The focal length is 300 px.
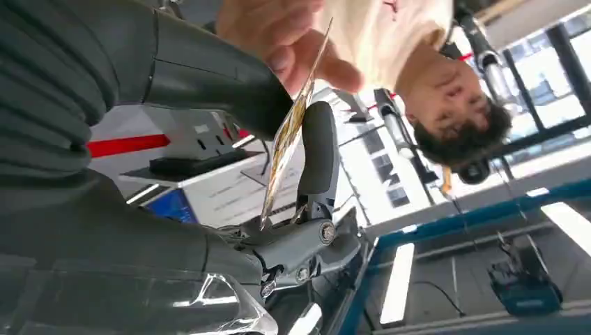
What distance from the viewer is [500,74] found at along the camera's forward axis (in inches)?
61.93

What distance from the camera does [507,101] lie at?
61.70 inches

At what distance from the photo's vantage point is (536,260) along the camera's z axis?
64.77 inches

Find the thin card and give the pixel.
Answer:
(289, 133)

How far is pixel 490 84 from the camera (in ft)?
5.220
